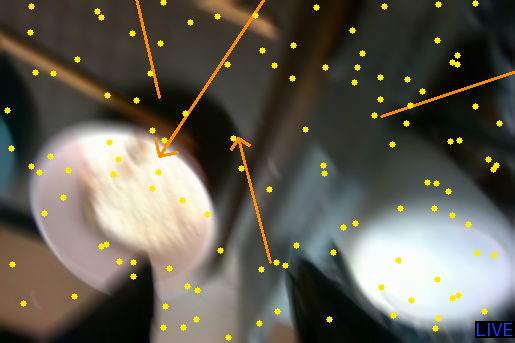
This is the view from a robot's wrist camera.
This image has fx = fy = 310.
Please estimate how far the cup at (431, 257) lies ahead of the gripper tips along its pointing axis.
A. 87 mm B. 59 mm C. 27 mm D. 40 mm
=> C
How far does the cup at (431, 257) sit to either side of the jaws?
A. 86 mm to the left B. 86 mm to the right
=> B
